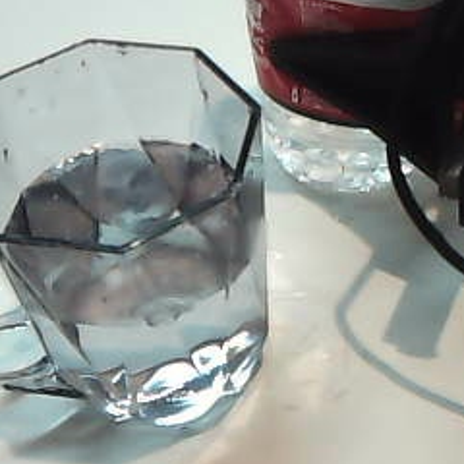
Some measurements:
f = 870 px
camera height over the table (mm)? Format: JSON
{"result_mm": 259}
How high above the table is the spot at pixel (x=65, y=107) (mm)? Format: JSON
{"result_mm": 89}
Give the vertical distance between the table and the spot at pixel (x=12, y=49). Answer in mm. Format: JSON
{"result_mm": 0}
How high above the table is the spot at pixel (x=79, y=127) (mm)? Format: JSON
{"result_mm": 82}
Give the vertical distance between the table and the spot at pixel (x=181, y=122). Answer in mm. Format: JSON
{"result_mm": 80}
